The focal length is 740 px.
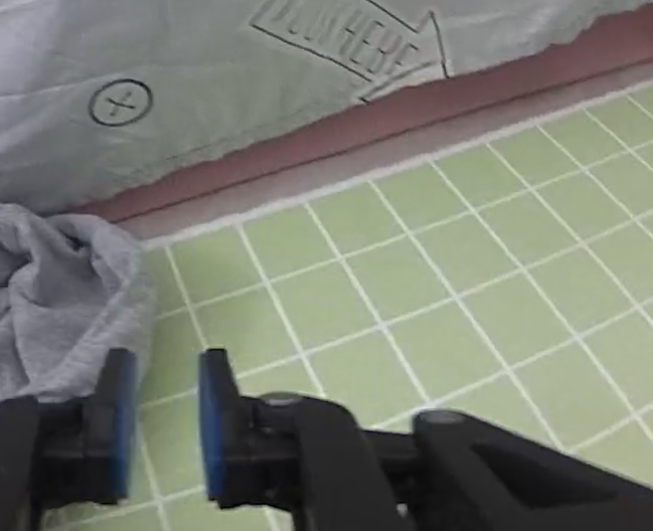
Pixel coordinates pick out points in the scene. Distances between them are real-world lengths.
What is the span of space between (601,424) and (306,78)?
0.218 m

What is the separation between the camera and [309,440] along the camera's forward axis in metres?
0.091

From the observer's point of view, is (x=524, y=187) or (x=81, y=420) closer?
(x=81, y=420)

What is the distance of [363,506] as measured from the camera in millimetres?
73

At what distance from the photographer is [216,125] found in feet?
1.183

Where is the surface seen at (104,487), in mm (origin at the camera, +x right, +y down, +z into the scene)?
(-28, 30, 91)

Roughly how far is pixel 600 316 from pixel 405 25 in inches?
7.02

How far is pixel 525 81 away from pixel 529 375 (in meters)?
0.208

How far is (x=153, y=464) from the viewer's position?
286mm

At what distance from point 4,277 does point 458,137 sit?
26.3cm

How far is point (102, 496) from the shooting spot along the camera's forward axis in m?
0.092

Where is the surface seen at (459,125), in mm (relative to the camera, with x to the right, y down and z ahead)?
(81, -81, 434)

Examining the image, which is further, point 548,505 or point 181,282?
point 181,282

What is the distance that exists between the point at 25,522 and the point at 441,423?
0.053 meters

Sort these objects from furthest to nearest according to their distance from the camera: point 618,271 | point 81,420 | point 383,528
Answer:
1. point 618,271
2. point 81,420
3. point 383,528

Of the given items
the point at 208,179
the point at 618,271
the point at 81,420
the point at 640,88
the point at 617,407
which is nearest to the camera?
the point at 81,420

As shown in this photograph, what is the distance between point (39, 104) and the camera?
0.305 meters

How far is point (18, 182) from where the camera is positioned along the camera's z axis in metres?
0.328

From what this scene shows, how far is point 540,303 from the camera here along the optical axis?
0.338m

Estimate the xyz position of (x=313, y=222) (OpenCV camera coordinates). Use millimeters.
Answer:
(-7, -22, 382)

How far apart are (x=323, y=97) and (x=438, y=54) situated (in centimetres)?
7.1

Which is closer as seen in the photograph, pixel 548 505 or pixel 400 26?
pixel 548 505

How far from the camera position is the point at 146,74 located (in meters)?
0.317
